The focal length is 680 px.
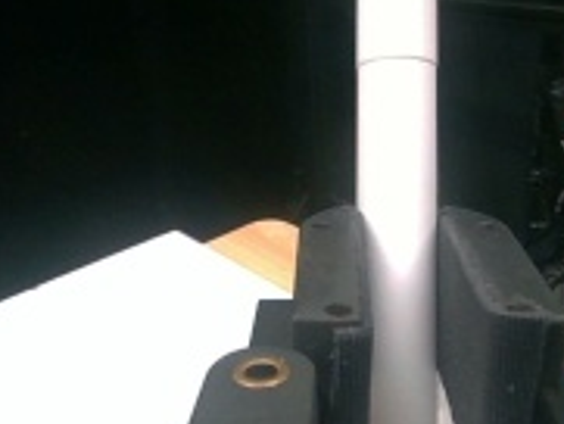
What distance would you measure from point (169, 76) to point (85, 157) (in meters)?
0.224

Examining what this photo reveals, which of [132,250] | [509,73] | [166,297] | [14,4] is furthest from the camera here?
[509,73]

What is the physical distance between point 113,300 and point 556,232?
1559 mm

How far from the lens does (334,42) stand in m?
1.411

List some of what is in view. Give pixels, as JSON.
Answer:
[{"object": "white pen", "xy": [397, 235]}]

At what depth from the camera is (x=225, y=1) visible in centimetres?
135.3

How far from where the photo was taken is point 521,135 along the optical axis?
1567 mm

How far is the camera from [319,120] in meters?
1.462

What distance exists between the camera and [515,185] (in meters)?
1.618

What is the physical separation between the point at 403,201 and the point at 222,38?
52.24 inches

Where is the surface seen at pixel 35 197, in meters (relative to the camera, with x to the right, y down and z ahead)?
(-0.412, -0.023, 1.168)

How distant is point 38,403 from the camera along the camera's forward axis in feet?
1.300

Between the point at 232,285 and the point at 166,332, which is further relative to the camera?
the point at 232,285

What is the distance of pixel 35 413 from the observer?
389 millimetres

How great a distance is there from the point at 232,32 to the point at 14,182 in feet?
1.703

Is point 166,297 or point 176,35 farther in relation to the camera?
point 176,35

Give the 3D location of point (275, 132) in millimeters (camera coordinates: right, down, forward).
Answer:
(-11, -174, 1495)

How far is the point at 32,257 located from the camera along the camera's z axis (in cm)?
118.0
